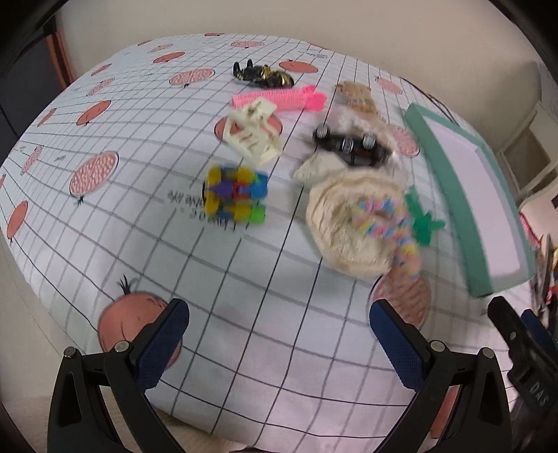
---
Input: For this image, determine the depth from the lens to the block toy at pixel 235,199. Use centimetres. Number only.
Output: 12.6
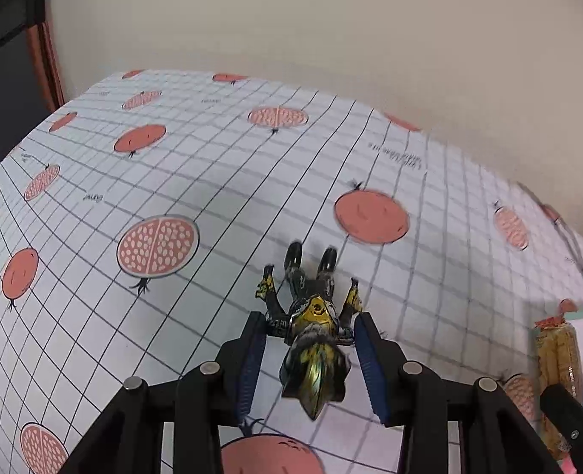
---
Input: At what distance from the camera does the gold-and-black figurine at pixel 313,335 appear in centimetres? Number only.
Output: 10.4
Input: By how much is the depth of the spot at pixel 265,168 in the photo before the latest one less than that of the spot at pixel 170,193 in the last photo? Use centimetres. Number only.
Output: 4.2
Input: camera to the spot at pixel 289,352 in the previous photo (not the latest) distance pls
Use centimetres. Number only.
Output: 12.2
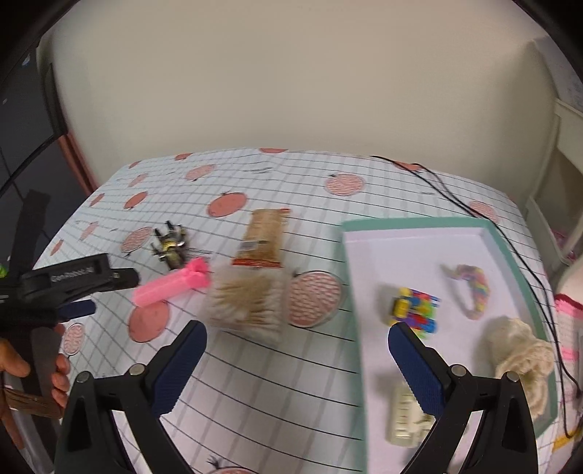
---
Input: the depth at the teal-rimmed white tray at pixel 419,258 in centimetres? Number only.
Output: 23.6
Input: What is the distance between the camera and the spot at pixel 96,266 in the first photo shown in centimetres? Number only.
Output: 12.5
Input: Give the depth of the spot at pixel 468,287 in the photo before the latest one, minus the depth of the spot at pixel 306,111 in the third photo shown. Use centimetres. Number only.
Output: -23.4
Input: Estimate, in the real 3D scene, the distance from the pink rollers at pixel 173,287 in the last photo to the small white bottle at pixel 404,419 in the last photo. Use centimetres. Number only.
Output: 26.4
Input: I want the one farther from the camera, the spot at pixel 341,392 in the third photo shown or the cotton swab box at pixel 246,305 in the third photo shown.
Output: cotton swab box at pixel 246,305 in the third photo shown
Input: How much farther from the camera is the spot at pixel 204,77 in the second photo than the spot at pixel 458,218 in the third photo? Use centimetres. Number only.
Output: 14.9
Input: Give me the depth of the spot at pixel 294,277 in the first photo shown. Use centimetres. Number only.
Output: 14.2
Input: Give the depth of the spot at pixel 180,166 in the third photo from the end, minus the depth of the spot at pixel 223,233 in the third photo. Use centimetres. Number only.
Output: -13.5
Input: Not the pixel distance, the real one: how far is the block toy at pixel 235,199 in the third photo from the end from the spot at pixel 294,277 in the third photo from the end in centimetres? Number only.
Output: 6.4
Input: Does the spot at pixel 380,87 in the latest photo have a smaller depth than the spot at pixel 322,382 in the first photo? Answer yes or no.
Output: no
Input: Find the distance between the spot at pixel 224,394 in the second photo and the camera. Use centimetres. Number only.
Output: 6.6
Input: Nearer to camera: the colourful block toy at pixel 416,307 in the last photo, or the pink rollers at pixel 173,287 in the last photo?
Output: colourful block toy
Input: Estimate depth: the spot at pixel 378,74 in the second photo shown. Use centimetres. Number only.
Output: 33.0
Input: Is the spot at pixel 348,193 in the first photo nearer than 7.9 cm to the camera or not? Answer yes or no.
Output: no
